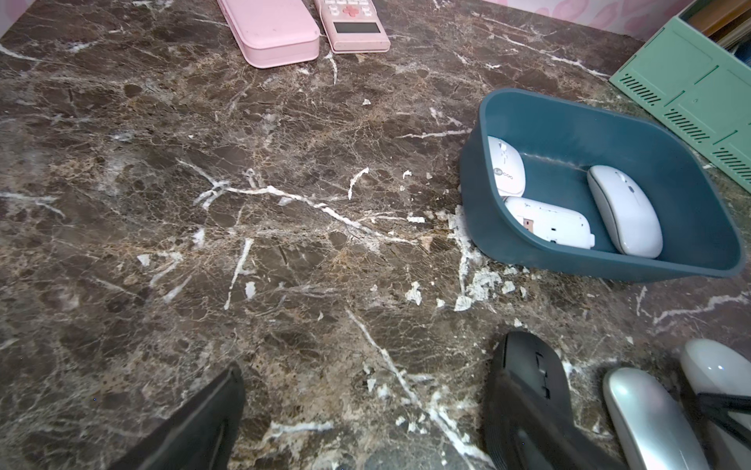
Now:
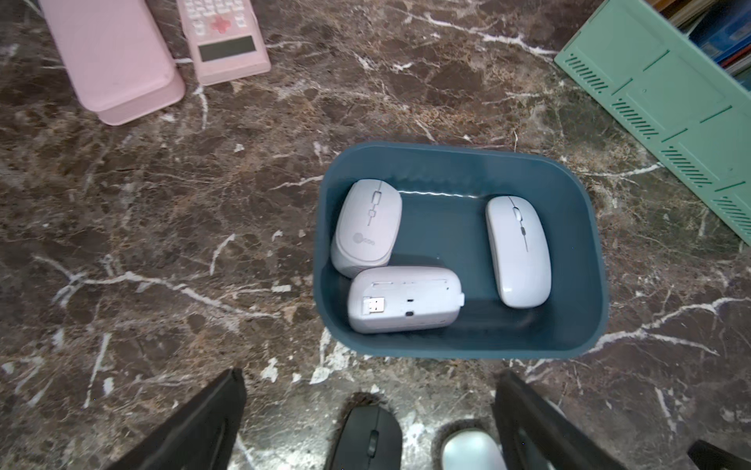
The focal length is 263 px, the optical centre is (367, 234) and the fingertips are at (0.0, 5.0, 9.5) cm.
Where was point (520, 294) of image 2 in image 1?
[639, 243]
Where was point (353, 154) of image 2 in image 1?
[497, 95]
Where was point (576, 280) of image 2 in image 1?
[695, 227]
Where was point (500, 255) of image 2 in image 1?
[615, 208]
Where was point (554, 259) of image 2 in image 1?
[661, 219]
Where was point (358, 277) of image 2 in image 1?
[508, 199]
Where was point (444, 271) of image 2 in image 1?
[574, 211]
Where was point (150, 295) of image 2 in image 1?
[291, 209]
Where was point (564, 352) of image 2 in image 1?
[714, 271]
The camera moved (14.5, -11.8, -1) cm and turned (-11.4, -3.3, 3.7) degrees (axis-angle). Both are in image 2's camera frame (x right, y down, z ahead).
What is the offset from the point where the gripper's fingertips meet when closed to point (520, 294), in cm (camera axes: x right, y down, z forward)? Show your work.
Same point in image 1: (639, 243)
Lens distortion: small
Corrected for the turn = (639, 243) rotated by (11.4, 3.3, -3.7) degrees = (677, 169)
Parallax in x = 677 - 520 = 157 px
Pixels from centre = 677 - 367 = 310 px
Depth = (focal length * move right - pixels from centre * move ahead) / parallax = (263 * 14.5 - 310 * (-1)) / 157 = (3813.5 - (-310)) / 157 = 4123.5 / 157 = 26.3 cm
Right of the camera: about 15.5 cm
Down from the camera: about 5.6 cm
Offset = (right, down, depth) - fingertips = (15.5, 5.6, 26.3) - (0.0, 5.0, 9.5) = (15.5, 0.6, 16.8) cm
Between the fingers? no
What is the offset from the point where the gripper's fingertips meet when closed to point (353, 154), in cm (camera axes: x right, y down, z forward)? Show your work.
Same point in image 1: (497, 95)
Lens distortion: small
Corrected for the turn = (497, 95) rotated by (11.4, 3.3, -3.7) degrees = (525, 2)
Parallax in x = 525 - 353 = 172 px
Pixels from centre = 525 - 367 = 158 px
Depth = (focal length * move right - pixels from centre * move ahead) / parallax = (263 * 14.5 - 158 * (-1)) / 172 = (3813.5 - (-158)) / 172 = 3971.5 / 172 = 23.1 cm
Right of the camera: about -1.2 cm
Down from the camera: about -6.6 cm
Offset = (right, down, depth) - fingertips = (-1.2, -6.6, 23.1) - (0.0, 5.0, 9.5) = (-1.2, -11.6, 13.6) cm
Between the fingers? no
